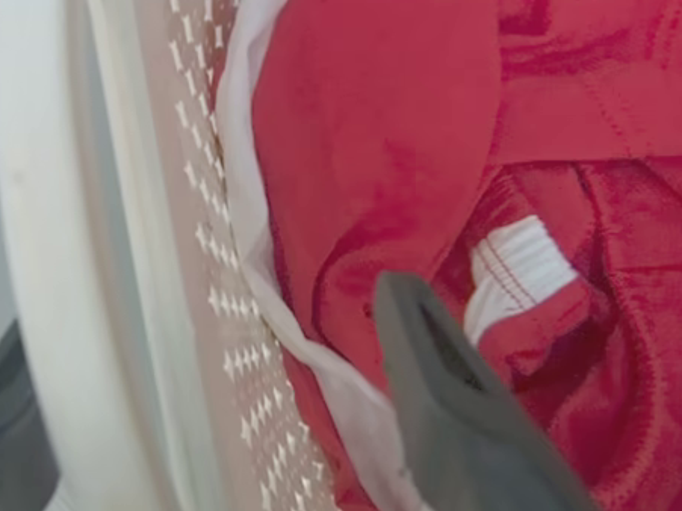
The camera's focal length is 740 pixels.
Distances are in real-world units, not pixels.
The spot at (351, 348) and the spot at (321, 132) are 2 inches apart.
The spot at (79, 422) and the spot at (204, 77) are 4 inches apart.
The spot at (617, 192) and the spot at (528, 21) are 2 inches apart.
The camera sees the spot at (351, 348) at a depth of 8 inches.
